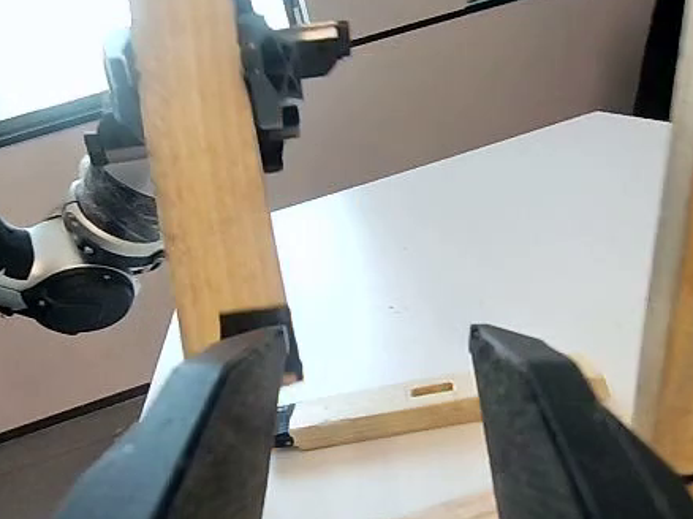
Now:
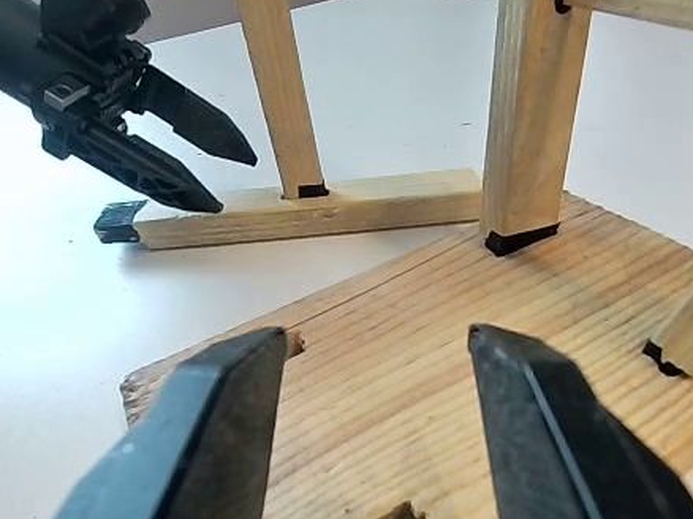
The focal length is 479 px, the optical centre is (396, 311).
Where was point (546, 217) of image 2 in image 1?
out of view
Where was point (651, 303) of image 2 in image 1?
out of view
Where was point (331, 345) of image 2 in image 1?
out of view
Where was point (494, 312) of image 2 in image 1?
out of view
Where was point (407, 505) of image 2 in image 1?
out of view
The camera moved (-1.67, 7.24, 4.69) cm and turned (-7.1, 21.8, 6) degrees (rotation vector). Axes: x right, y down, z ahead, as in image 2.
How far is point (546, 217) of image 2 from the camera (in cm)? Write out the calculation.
Match in image 1: out of view, so can't triangulate
Depth by eye ≈ 22.0 cm
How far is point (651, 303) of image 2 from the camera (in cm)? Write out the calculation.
Match in image 1: out of view, so can't triangulate
Depth by eye ≈ 18.8 cm
